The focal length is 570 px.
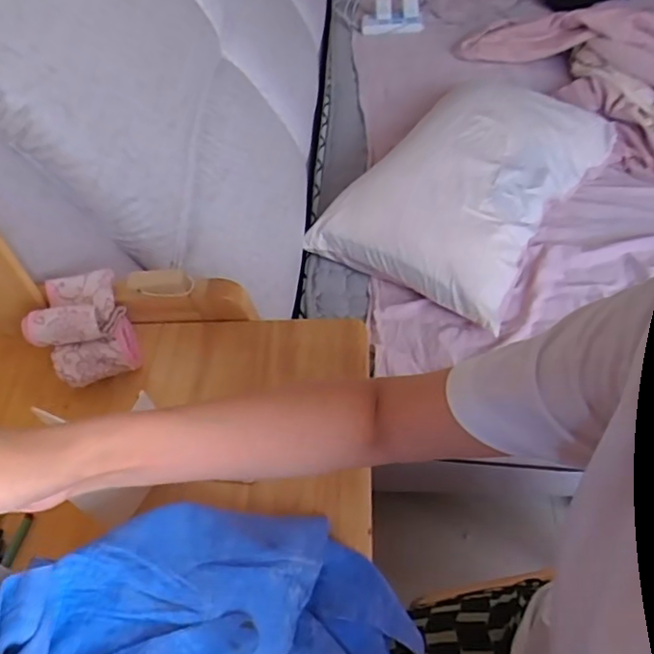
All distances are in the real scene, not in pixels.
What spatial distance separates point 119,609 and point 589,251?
41.13 inches

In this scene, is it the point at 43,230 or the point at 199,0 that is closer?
the point at 43,230

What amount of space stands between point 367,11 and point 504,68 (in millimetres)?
616

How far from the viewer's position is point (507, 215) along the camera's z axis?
104.4 centimetres

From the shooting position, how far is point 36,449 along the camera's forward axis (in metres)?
0.291

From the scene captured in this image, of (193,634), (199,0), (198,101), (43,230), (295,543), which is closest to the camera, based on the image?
(193,634)

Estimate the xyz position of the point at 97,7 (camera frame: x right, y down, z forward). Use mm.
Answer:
(-280, -391, 702)

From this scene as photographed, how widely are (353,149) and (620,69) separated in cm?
71.1

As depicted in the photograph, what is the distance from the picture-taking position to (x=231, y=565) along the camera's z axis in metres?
0.394

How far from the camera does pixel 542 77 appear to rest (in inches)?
58.51

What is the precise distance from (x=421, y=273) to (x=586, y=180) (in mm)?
521

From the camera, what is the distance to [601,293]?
1061 mm

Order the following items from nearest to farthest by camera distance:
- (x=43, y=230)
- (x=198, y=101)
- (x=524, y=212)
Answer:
(x=43, y=230), (x=198, y=101), (x=524, y=212)

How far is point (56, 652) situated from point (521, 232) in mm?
964

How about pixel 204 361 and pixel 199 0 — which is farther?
pixel 199 0

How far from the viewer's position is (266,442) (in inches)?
15.57

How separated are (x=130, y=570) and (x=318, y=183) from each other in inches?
42.46

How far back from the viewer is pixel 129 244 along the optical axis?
0.739 metres

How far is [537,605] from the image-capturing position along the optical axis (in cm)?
60.1

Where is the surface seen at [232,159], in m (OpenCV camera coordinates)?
(-0.145, -0.258, 0.887)

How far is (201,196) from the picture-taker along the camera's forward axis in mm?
814

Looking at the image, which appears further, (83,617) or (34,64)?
(34,64)

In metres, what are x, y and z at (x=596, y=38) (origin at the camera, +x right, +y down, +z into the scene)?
(0.698, -0.748, 1.488)
